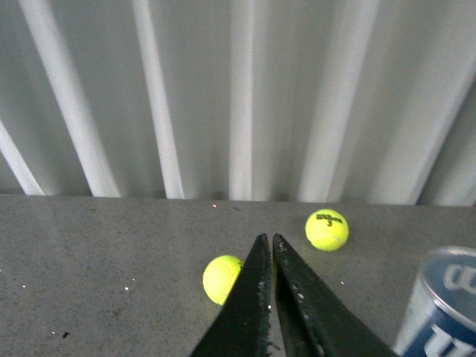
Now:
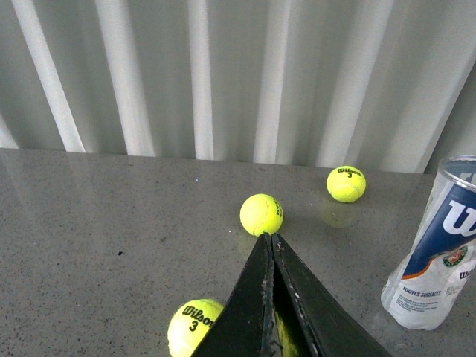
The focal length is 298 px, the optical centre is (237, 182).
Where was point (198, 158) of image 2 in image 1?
[168, 196]
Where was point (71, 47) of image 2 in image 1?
[14, 86]
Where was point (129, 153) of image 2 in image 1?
[94, 194]
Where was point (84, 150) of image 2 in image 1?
[43, 193]
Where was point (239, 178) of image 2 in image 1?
[211, 221]
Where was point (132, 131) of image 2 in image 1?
[93, 171]
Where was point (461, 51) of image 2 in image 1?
[451, 80]
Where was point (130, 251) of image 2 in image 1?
[77, 331]
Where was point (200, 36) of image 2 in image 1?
[155, 73]
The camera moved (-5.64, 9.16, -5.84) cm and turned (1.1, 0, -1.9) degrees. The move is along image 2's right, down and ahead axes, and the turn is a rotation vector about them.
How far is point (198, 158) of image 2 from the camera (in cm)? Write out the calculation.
In image 1: (168, 196)
Lens distortion: small
With the camera's turn undone = (168, 196) rotated by (-1.1, 0, 1.9) degrees = (167, 199)
Parallax in y = 199 - 158 = 41 px
Pixels from centre = 199 - 182 = 17 px
Depth = (focal length * move down - pixels from centre * move ahead) / parallax = (298 * 9.16 - 17 * (-5.84)) / 41 = (2729.68 - (-99.28)) / 41 = 2828.96 / 41 = 69.0 cm
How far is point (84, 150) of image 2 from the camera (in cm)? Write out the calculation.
In image 1: (43, 193)
Lens distortion: small
With the camera's turn undone = (43, 193) rotated by (-1.1, 0, 1.9) degrees = (43, 192)
Parallax in y = 192 - 150 = 42 px
Pixels from centre = 192 - 182 = 10 px
Depth = (focal length * move down - pixels from centre * move ahead) / parallax = (298 * 9.16 - 10 * (-5.84)) / 42 = (2729.68 - (-58.4)) / 42 = 2788.08 / 42 = 66.4 cm
